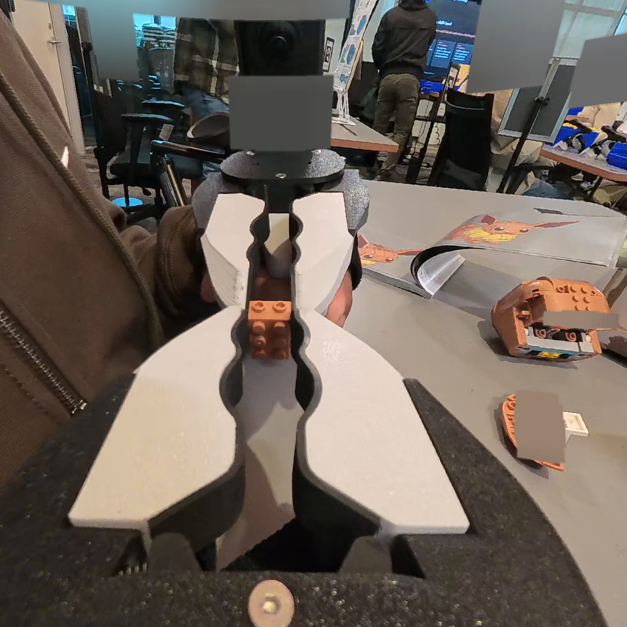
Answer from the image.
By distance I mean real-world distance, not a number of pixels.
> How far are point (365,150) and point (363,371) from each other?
82.3 inches.
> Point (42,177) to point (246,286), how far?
4.7 inches.
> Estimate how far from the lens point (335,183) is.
8.7 inches.
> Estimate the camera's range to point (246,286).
5.9 inches.
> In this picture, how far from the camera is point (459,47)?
206.9 inches.
